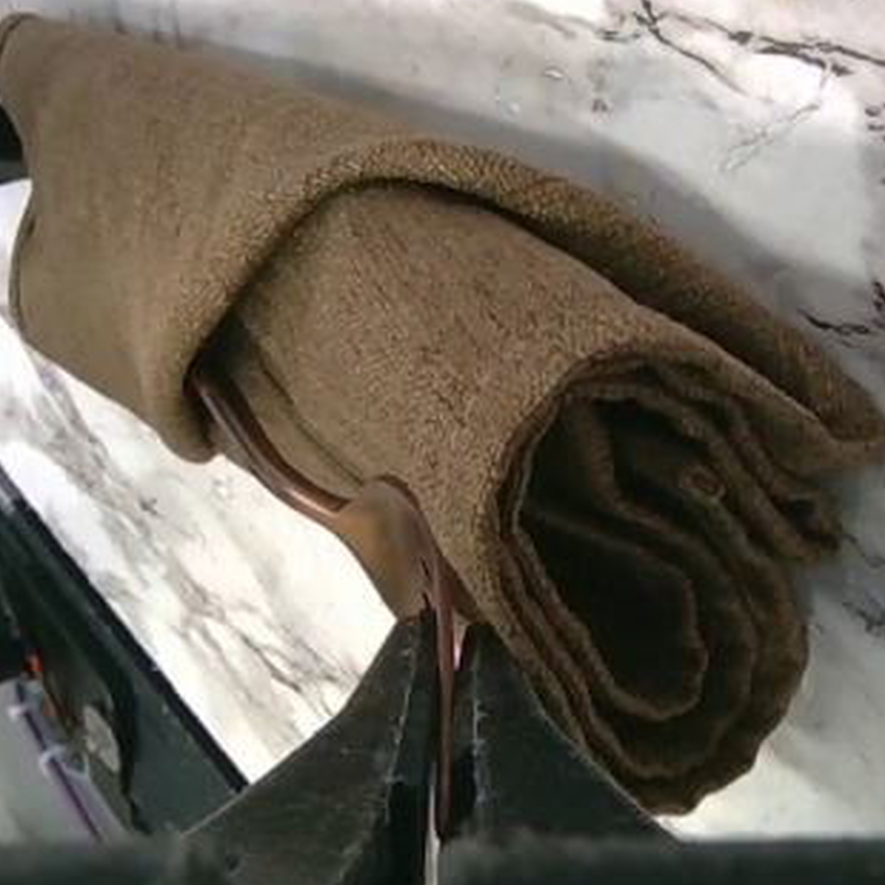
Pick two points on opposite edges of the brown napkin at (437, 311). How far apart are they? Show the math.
True size ≈ 5.6 cm
Opposite edges: (314, 477), (541, 173)
Apparent size = √((541 − 314)² + (477 − 173)²) = 379 px
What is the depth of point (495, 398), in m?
0.129
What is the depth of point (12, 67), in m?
0.253
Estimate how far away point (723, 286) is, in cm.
14.2
